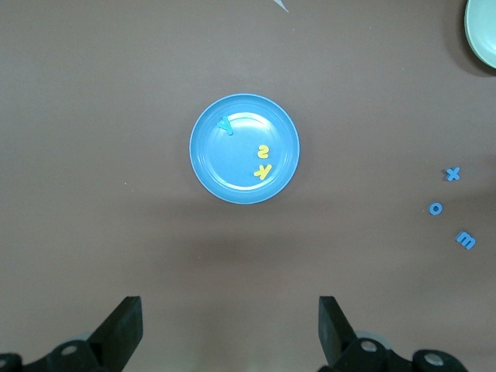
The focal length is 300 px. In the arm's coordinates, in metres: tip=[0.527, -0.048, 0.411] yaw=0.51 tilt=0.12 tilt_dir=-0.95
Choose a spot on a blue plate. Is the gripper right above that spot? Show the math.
Blue plate: at (243, 142)
Spot straight below the gripper: (241, 176)
Gap right in the picture ≈ 0.004 m
Gap up in the picture ≈ 0.063 m
Picture right, in the arm's axes = (cos(yaw), sin(yaw)) = (cos(0.51), sin(0.51)) = (0.873, 0.488)
Picture up, in the arm's axes = (-sin(yaw), cos(yaw)) = (-0.488, 0.873)
Move = gap right × picture right + gap up × picture up = 0.004 × (0.873, 0.488) + 0.063 × (-0.488, 0.873) = (-0.027, 0.057) m
Goal = tip + move = (0.527, -0.048) + (-0.027, 0.057) = (0.500, 0.009) m
Distance to move = √((-0.027)² + 0.057²) = 0.063 m
Lined up (within 0.02 m)? 0.063 ≥ 0.02, so no
